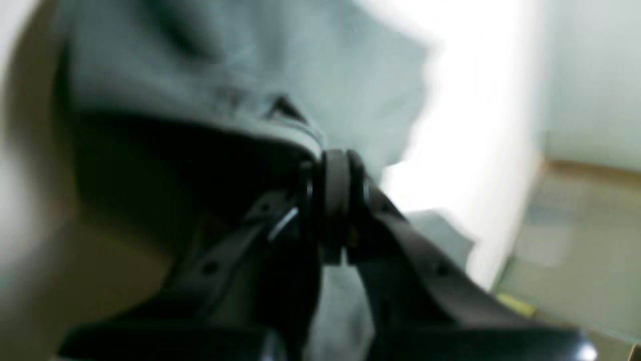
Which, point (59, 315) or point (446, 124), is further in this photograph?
point (446, 124)

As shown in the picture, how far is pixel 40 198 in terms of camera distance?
4.71 inches

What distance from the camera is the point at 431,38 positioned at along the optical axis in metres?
0.272

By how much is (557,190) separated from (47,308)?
0.960 m

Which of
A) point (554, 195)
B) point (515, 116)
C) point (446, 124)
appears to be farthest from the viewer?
point (554, 195)

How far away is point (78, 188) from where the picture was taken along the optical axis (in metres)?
0.122

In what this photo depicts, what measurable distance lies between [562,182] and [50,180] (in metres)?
0.971

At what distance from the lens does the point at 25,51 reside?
0.107 m

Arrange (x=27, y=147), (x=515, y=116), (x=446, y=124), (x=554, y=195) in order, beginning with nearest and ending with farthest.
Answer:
(x=27, y=147)
(x=446, y=124)
(x=515, y=116)
(x=554, y=195)

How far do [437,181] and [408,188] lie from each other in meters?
0.066

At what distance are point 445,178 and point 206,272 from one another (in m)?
0.353

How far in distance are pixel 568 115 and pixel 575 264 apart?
1.132ft

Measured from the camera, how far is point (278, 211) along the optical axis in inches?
3.31

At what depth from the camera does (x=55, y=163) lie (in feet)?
0.380

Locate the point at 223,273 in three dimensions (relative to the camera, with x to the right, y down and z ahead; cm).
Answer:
(-2.3, 2.0, 6.1)

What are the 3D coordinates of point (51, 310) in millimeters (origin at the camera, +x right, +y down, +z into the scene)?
(-133, 62, 129)

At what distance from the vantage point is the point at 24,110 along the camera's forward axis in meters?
0.107

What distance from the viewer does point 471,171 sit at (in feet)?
1.353

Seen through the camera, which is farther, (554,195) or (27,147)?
(554,195)

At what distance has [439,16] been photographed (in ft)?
0.907

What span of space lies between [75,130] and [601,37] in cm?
71.7

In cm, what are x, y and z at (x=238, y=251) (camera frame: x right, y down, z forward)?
(-2.2, 1.7, 6.7)

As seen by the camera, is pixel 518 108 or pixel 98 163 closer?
pixel 98 163
